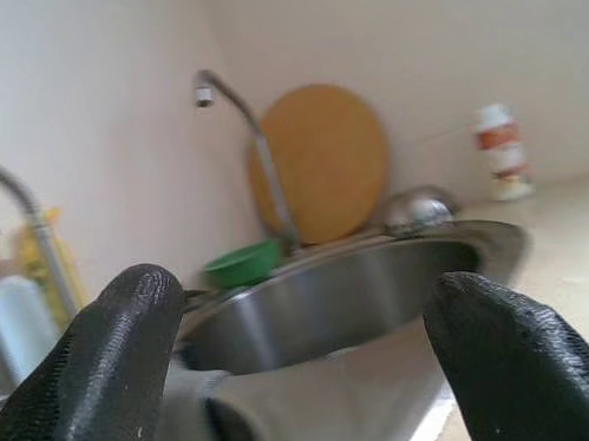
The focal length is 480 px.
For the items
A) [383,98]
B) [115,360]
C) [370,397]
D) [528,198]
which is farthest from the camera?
[383,98]

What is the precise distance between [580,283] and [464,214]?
1.276 feet

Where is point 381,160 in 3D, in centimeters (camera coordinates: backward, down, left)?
(-83.9, -10.2, -15.0)

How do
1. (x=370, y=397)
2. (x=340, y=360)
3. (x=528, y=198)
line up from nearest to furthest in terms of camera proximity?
1. (x=370, y=397)
2. (x=340, y=360)
3. (x=528, y=198)

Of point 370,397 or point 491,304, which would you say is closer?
point 491,304

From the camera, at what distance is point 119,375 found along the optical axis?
0.213 feet

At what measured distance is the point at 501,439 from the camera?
0.077 metres

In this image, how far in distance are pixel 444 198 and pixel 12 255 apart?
615 mm

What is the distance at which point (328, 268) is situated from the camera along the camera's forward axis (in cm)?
76.0

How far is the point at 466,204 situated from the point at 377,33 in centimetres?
32.7

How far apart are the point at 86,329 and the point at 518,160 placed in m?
0.735

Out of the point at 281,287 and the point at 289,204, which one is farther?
the point at 289,204

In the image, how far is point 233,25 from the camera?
0.948 meters

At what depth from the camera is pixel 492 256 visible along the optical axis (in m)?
0.506

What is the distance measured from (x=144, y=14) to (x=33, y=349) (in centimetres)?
60.3

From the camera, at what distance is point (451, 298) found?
0.093 meters

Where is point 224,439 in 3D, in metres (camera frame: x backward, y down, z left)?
(-0.374, 0.175, 0.056)

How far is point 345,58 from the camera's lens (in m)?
0.856

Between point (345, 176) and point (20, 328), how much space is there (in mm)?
562

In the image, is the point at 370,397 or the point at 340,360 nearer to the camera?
the point at 370,397

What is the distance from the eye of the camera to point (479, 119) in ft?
2.402

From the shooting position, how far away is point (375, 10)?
0.827m

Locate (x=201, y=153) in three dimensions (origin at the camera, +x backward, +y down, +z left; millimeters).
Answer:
(-863, -119, 169)
